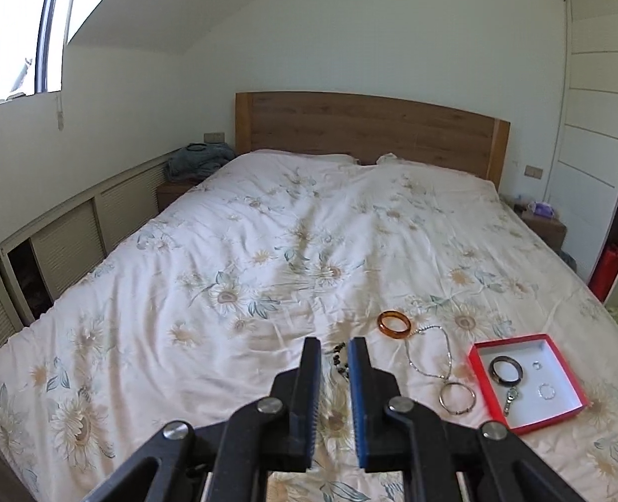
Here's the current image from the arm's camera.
distance from camera to pixel (281,162) (cm)? Format: JSON
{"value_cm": 165}
distance from camera to pixel (525,282) (cm)? Format: JSON
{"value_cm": 77}
distance from camera to pixel (226,39) (cm)? Format: JSON
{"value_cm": 173}
distance from camera to pixel (460,79) (cm)? Format: JSON
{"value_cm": 163}
distance from camera to pixel (355,38) (cm)? Format: JSON
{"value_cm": 165}
distance from camera to pixel (458,64) (cm)? Format: JSON
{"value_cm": 159}
